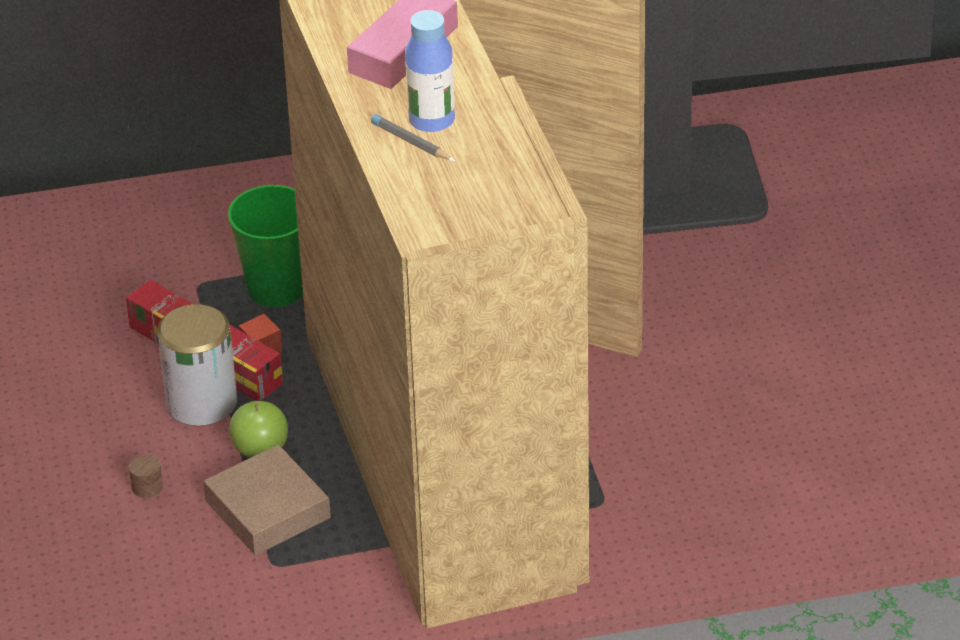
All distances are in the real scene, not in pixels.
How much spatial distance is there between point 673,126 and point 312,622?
2.433 ft

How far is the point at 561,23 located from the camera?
326.5cm

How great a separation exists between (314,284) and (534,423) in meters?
0.418

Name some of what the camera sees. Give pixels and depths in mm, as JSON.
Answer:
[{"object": "cup", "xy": [268, 244], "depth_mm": 3517}, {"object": "block", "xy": [392, 39], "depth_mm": 3108}]

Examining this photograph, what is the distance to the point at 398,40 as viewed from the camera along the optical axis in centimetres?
310.7

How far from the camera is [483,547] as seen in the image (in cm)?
318.6

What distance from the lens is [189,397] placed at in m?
3.425

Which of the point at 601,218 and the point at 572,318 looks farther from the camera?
the point at 601,218

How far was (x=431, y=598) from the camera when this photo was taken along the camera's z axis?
3211mm

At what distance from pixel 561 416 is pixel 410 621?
0.938 feet

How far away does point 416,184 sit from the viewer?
9.843 ft

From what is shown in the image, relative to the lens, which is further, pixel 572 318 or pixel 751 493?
pixel 751 493

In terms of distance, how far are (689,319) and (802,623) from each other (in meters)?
1.007

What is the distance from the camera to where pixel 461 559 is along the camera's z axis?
3.188m

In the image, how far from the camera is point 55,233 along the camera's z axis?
145.47 inches

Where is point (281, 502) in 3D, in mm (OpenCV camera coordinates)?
(-198, 182, 3328)

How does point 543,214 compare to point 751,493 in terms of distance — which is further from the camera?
point 751,493

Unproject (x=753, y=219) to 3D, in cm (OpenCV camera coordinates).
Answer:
(30.1, -11.1, 367.3)
